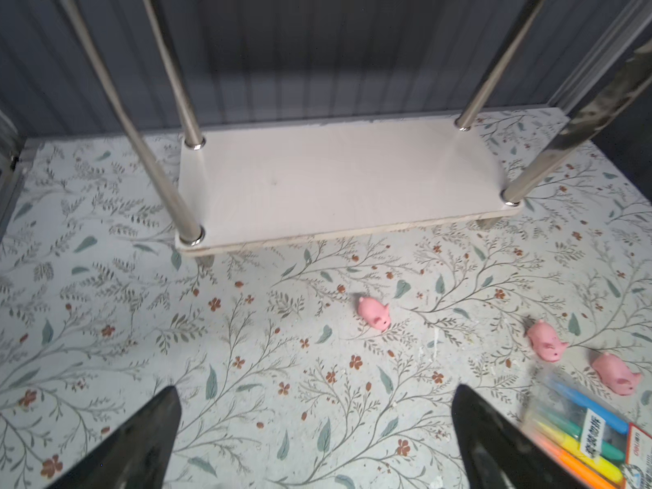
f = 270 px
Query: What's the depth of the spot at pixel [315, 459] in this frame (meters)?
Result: 0.295 m
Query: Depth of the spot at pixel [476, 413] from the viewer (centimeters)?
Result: 8.3 cm
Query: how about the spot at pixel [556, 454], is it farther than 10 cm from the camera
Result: yes
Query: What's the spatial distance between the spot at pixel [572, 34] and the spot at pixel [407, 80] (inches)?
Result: 13.7 in
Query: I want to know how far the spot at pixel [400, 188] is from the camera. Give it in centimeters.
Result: 41.3 cm
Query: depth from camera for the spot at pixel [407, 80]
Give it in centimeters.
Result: 58.2 cm
